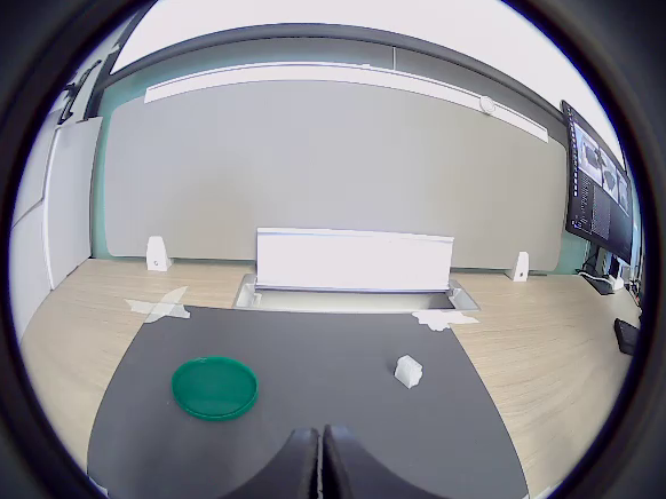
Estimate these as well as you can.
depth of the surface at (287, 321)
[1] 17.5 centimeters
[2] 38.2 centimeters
[2] 38.2 centimeters
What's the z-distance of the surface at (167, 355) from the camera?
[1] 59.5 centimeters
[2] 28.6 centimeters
[2] 28.6 centimeters
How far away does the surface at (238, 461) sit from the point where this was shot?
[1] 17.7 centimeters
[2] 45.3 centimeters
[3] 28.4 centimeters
[1] 17.7 centimeters
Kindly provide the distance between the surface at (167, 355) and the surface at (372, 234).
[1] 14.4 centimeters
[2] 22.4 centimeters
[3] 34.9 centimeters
[3] 34.9 centimeters
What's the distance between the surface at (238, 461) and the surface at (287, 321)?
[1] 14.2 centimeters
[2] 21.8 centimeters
[2] 21.8 centimeters
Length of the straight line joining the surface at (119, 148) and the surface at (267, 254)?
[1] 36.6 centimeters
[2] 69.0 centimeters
[1] 36.6 centimeters
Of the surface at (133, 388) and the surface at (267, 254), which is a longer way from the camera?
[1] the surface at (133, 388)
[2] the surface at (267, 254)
[2] the surface at (267, 254)
